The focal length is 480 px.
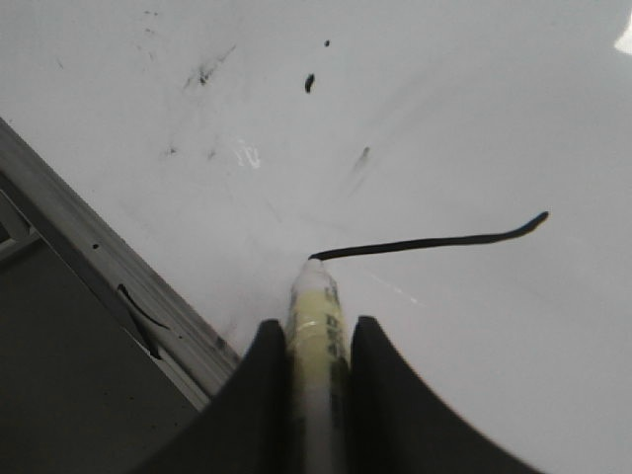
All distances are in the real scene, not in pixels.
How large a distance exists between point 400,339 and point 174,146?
124 mm

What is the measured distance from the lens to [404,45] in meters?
0.174

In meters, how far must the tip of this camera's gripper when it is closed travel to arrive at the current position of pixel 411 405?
0.043

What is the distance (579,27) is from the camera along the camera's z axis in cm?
15.3

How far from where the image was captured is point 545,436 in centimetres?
14.9

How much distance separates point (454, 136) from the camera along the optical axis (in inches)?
6.51

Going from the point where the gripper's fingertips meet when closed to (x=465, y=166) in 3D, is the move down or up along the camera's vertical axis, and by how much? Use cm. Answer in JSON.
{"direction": "up", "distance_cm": 5.2}

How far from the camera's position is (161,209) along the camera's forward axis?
210 mm

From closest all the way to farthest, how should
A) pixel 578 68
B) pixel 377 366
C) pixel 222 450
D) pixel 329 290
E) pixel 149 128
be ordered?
pixel 222 450, pixel 377 366, pixel 329 290, pixel 578 68, pixel 149 128

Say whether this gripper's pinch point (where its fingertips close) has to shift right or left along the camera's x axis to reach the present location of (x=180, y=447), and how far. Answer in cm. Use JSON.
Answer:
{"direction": "left", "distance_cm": 2.0}

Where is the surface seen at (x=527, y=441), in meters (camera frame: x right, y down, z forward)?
(0.064, 0.066, 0.151)

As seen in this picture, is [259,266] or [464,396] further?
[259,266]

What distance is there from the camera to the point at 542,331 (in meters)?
0.151

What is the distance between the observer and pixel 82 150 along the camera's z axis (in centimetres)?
23.0

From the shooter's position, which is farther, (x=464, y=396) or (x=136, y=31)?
(x=136, y=31)

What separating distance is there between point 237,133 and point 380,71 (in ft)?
0.205

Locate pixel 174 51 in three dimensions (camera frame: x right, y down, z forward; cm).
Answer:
(-6.4, -7.7, 21.3)

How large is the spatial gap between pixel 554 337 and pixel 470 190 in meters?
0.053

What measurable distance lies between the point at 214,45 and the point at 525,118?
128mm

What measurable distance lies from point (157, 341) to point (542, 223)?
0.153 metres

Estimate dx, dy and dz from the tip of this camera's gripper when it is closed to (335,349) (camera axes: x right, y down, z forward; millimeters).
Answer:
(3, -6, -13)

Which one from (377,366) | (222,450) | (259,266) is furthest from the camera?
(259,266)

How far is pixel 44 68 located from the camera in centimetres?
24.4

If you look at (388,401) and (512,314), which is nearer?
(388,401)

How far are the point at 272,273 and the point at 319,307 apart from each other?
7.3cm

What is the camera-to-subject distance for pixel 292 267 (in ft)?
0.605

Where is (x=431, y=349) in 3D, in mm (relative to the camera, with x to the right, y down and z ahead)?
(37, 41, 163)
